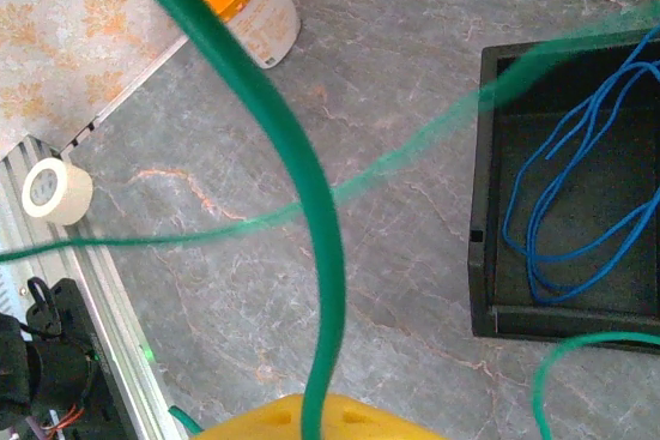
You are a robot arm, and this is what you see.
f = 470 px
Prompt: Using the tape roll at [58, 190] as the anchor, say whether the orange-and-white bottle at [246, 0] is right or left of it in the image.
Response: Right.

Prompt: Fingers open to 1 in. Is the tape roll at [58, 190] too wide for them? True or false?
Response: True.

Prompt: Which way does the black box at [486, 198] need to move relative to the camera to reach the tape roll at [58, 190], farther or closer?
Response: Farther.

Prompt: To reach the black box at [486, 198], which way would the tape roll at [58, 190] need to slide across the image, right or left?
Response: Right.

Prompt: The tape roll at [58, 190] doesn't move. Which direction in the frame, up or down, does the orange-and-white bottle at [246, 0] have to travel to reach it?
Response: Down.

